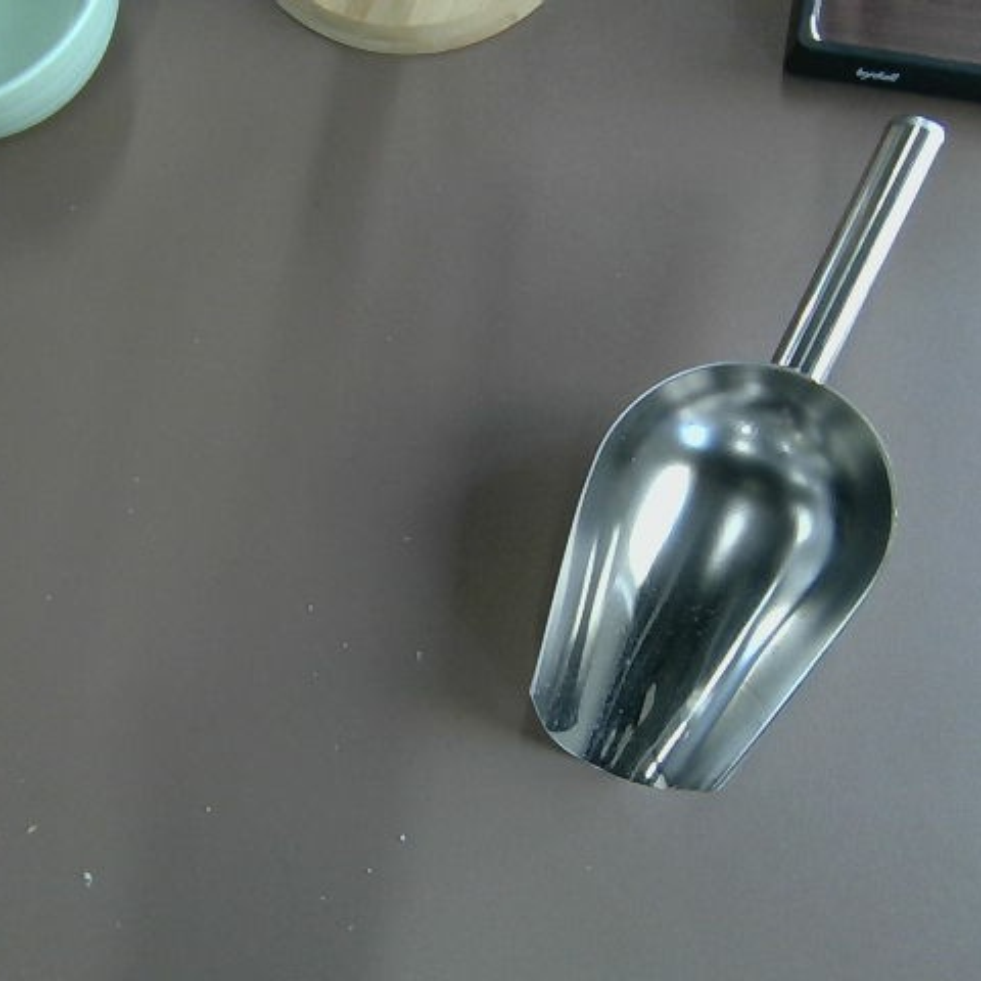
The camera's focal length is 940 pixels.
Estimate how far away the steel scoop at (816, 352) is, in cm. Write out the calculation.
True size ≈ 23.9 cm
Opposite edges: (607, 772), (932, 121)
Size in the image = sqrt((932 - 607)^2 + (772 - 121)^2) = 728 px
Distance = focal length * true size / size in the image = 940 * 23.9 / 728 = 30.9 cm
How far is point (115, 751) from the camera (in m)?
0.343
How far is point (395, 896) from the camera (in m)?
0.330
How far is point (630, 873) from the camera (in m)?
0.327
